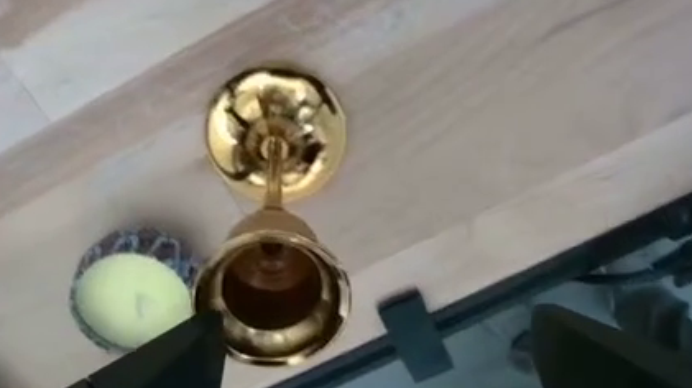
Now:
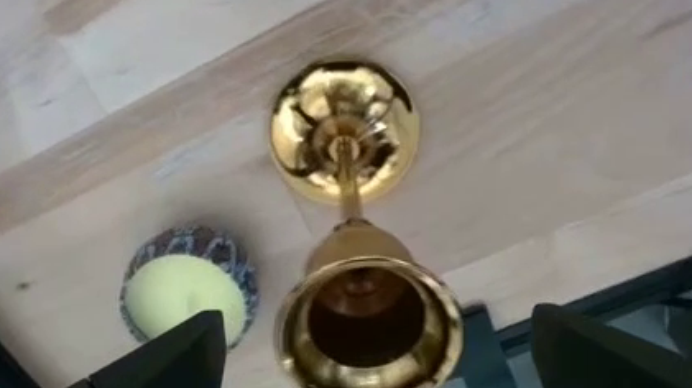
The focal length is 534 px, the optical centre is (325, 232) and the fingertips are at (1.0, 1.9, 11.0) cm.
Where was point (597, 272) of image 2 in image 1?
[516, 254]
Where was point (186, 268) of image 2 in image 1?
[133, 267]
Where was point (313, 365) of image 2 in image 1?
[225, 328]
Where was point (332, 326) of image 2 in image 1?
[246, 297]
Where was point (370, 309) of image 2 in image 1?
[282, 284]
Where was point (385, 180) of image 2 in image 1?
[317, 174]
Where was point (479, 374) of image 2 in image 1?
[416, 354]
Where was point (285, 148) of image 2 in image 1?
[221, 151]
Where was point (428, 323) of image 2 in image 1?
[324, 291]
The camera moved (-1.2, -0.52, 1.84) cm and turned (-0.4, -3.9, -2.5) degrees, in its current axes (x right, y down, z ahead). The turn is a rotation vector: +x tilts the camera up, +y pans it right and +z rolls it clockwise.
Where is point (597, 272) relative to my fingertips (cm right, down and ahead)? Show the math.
Same point in image 1: (516, 254)
Lens distortion: small
Without the rotation = (516, 254) rotated by (0.4, 3.9, 2.5) degrees = (557, 260)
Shift in x = 557 - 597 = -40 px
Pixels from centre = 557 - 325 = 232 px
Depth = (focal length · move right - pixels from centre · move ahead) / shift = (534 · (-1.2) - 232 · 1.84) / (-40) = (-640.8 - 426.88) / (-40) = -1067.68 / (-40) = 26.7 cm
Right of the camera = (x - centre x) · depth / focal length = (597 - 325) · 26.7 / 534 = 13.6 cm
Down from the camera = (y - centre y) · depth / focal length = (272 - 232) · 26.7 / 534 = 2.0 cm
Offset = (right, down, depth) - fingertips = (13.6, 2.0, 26.7) - (1.0, 1.9, 11.0) = (12.6, 0.1, 15.7) cm
Would the fingertips close on that exact spot? no
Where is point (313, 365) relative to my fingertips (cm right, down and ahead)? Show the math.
Same point in image 1: (225, 328)
Lens distortion: small
Without the rotation = (225, 328) rotated by (0.4, 3.9, 2.5) degrees = (258, 320)
Shift in x = 258 - 313 = -55 px
Pixels from centre = 258 - 325 = -67 px
Depth = (focal length · move right - pixels from centre · move ahead) / shift = (534 · (-1.2) - (-67) · 1.84) / (-55) = (-640.8 - (-123.28)) / (-55) = -517.52 / (-55) = 9.4 cm
Right of the camera = (x - centre x) · depth / focal length = (313 - 325) · 9.4 / 534 = -0.2 cm
Down from the camera = (y - centre y) · depth / focal length = (365 - 232) · 9.4 / 534 = 2.3 cm
Offset = (right, down, depth) - fingertips = (-0.2, 2.3, 9.4) - (1.0, 1.9, 11.0) = (-1.2, 0.4, -1.6) cm
Would the fingertips close on that exact spot? yes
